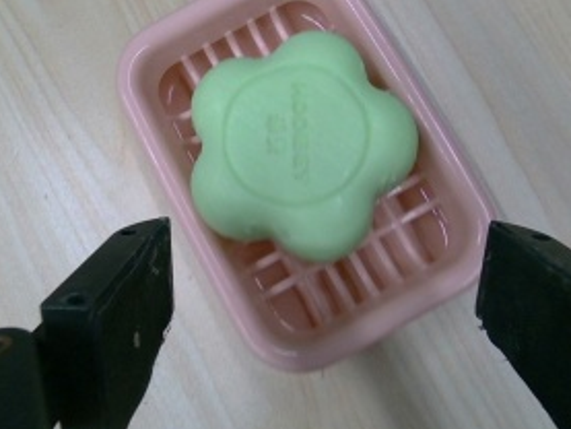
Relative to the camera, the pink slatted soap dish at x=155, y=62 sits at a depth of fifteen centimetres.
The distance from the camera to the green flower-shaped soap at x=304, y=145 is twelve centimetres.
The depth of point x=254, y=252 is fifteen centimetres.
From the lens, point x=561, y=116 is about seventeen centimetres away.
